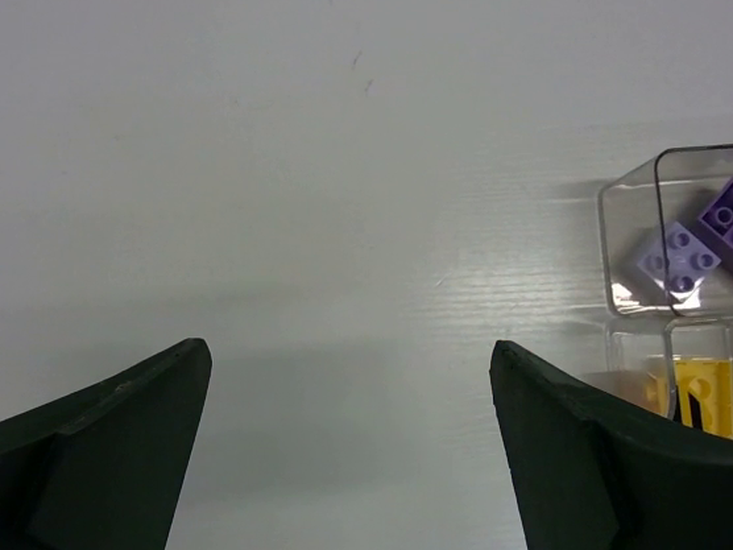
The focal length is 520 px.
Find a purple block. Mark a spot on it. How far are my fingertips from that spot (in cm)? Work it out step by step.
Where the fingertips would meet: at (347, 350), depth ≈ 14.9 cm
Purple block: at (690, 259), depth ≈ 26.5 cm
Forward = object depth - fingertip depth = 26.5 - 14.9 = 11.6 cm
Right of the fingertips ≈ 17.3 cm
Down from the fingertips ≈ -3.4 cm
Straight-line distance = √(forward² + right² + down²) = √(11.6² + 17.3² + (-3.4)²) = 21.1 cm
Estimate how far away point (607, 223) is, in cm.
28.8
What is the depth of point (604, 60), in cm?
29.2
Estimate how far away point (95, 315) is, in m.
0.290
